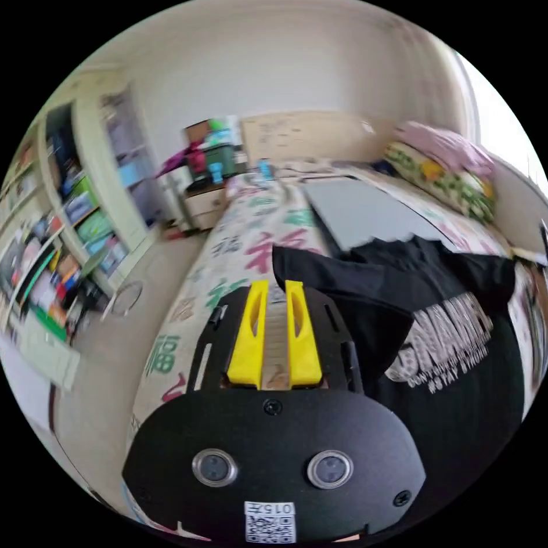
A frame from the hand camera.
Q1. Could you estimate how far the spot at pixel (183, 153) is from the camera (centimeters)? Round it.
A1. About 133 cm.

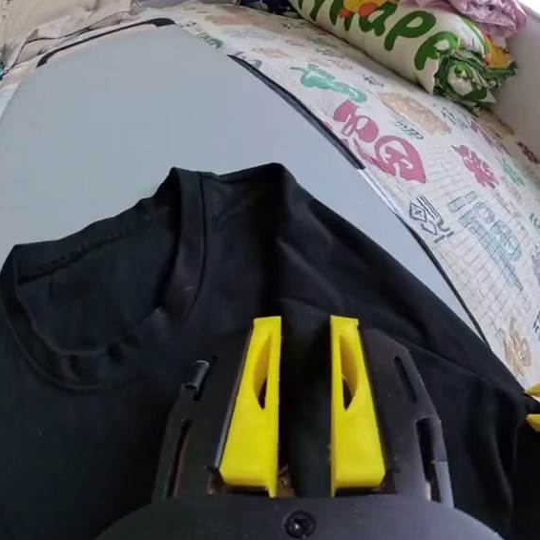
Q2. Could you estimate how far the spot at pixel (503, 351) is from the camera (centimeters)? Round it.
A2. About 23 cm.

